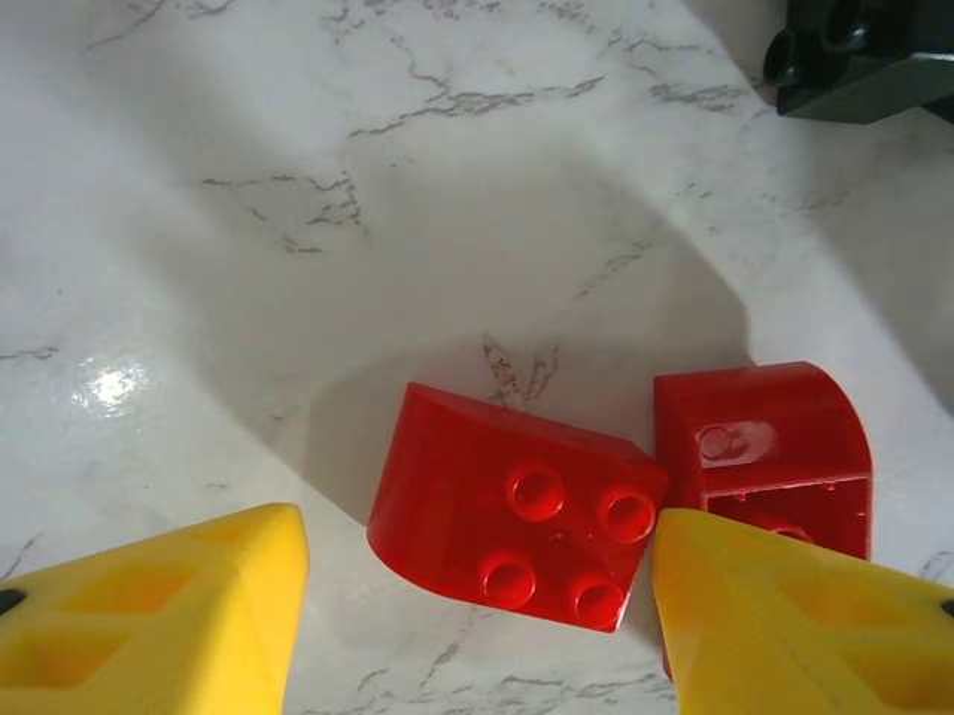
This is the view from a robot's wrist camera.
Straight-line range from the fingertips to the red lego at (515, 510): 0.7 cm.
